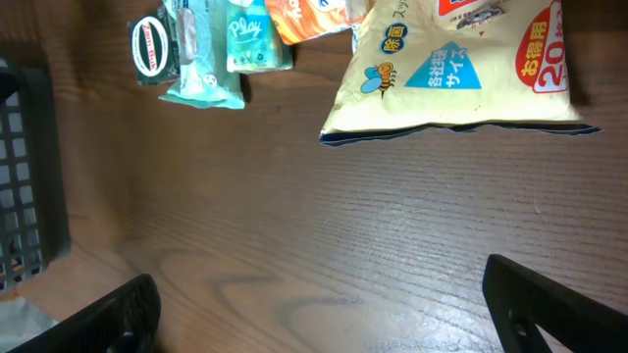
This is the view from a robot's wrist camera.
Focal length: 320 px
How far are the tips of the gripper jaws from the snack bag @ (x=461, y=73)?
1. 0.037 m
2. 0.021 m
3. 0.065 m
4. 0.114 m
4. 0.114 m
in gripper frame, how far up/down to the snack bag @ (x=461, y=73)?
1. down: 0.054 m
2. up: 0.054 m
2. up: 0.054 m
